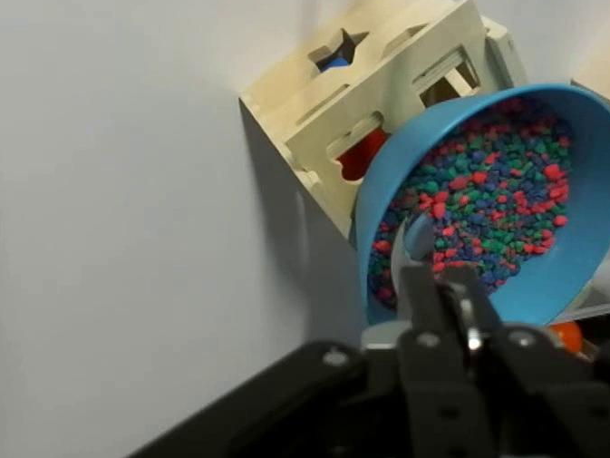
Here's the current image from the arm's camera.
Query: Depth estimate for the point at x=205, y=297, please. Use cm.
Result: 55.5 centimetres
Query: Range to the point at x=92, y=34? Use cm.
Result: 41.7 centimetres
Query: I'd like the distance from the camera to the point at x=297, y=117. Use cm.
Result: 41.0 centimetres
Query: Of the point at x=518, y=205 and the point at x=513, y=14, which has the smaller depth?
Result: The point at x=518, y=205
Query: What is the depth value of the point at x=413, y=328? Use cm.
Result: 13.4 centimetres
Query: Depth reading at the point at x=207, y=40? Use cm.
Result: 44.3 centimetres
